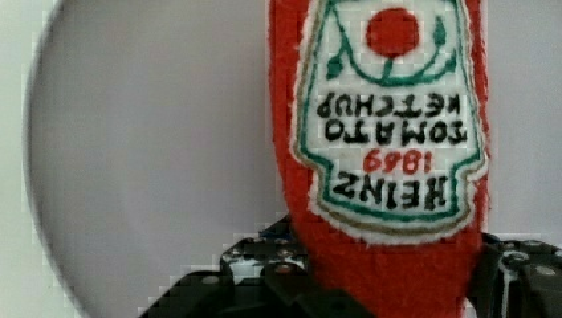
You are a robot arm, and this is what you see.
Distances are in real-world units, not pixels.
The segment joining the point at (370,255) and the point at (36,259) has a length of 14.8 cm.
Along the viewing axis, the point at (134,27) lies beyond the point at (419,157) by 5.7 cm.
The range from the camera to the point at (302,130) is 11.8 cm.
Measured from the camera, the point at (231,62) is 17.7 cm away.
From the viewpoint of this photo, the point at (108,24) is 17.0 cm away.
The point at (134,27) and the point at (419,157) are 12.8 cm apart.
